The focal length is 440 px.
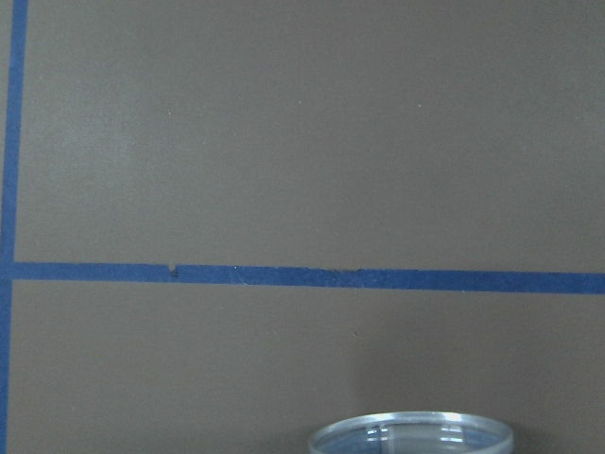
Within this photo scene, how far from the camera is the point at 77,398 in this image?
245 mm

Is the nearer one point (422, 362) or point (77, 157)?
point (422, 362)

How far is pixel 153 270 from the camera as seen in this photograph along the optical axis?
0.244 m

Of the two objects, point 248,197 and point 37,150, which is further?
point 37,150

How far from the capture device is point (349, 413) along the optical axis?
0.733 ft

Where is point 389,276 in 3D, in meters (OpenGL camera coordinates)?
(0.045, -0.025, -0.225)

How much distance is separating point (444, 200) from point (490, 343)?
0.245 ft

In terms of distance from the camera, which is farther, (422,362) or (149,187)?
(149,187)

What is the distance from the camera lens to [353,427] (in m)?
0.220

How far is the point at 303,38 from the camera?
24.1 cm

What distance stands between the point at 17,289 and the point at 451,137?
258 mm

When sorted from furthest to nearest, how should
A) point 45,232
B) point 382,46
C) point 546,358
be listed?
point 45,232
point 382,46
point 546,358

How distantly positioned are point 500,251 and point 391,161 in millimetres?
71

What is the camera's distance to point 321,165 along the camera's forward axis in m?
0.235

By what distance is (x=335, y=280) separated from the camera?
0.752ft

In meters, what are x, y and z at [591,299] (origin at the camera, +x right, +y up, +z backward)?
(0.139, -0.034, -0.211)

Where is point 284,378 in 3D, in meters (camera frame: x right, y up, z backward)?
(-0.010, -0.078, -0.229)

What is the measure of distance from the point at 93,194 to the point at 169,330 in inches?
3.56

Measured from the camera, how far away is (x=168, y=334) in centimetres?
24.0

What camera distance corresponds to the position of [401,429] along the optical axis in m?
0.216

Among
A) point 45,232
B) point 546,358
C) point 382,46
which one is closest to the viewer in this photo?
point 546,358

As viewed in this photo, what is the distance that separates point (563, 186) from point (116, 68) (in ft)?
0.827

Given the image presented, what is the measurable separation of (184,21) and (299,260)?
0.153m
